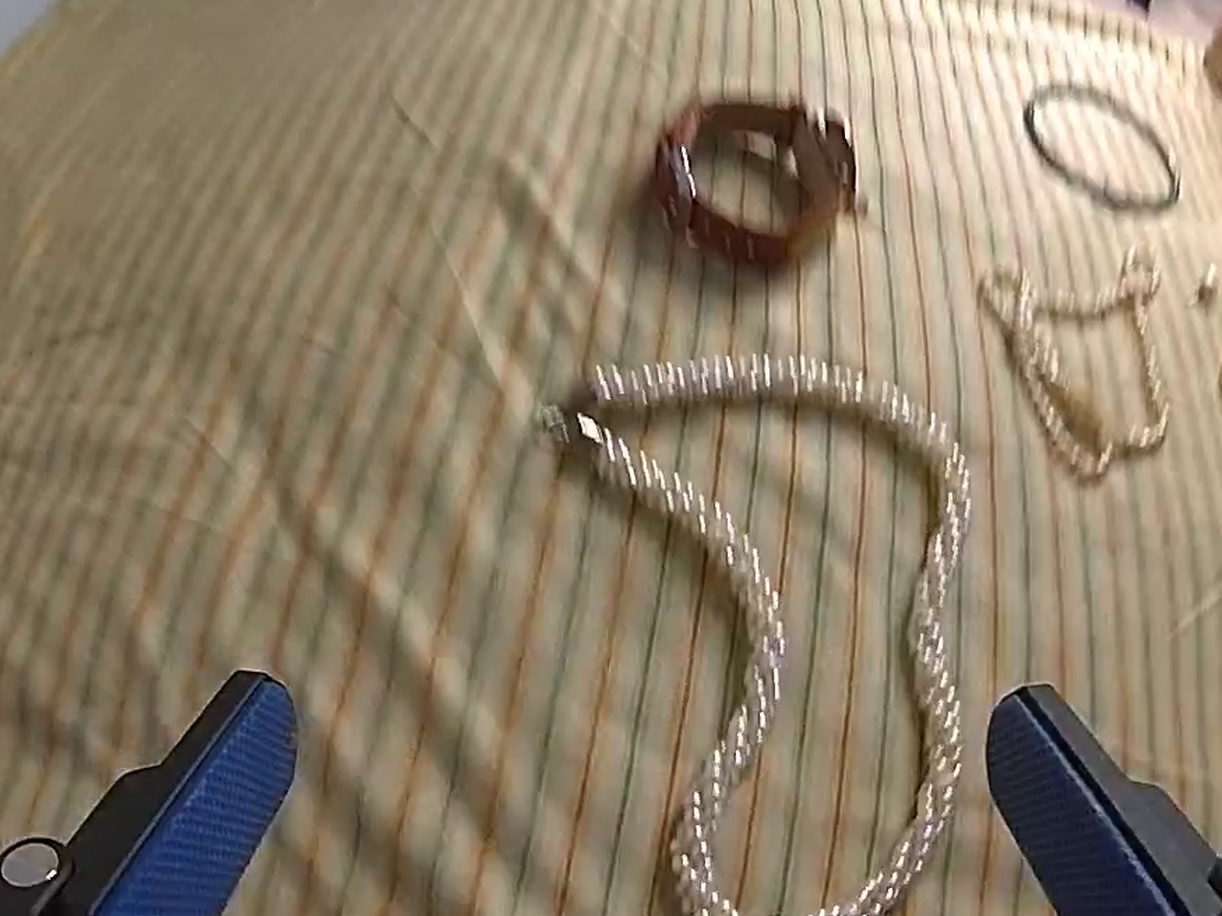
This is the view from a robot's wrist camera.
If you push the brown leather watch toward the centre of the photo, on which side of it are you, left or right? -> right
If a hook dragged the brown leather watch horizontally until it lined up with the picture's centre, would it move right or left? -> left
